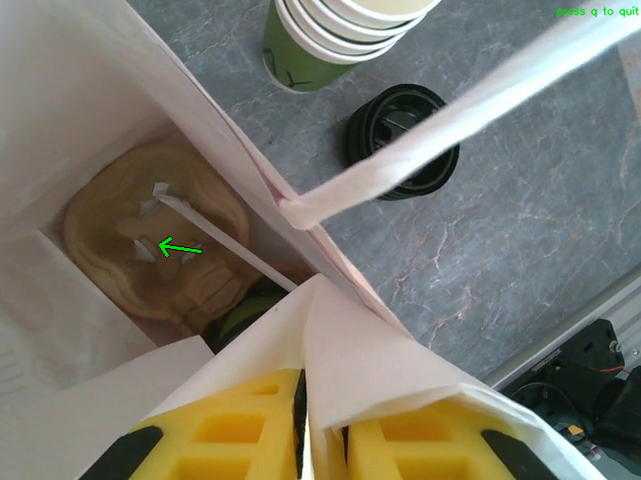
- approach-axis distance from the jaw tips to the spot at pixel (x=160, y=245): 189 millimetres
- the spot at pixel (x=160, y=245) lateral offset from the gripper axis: 118 millimetres to the left
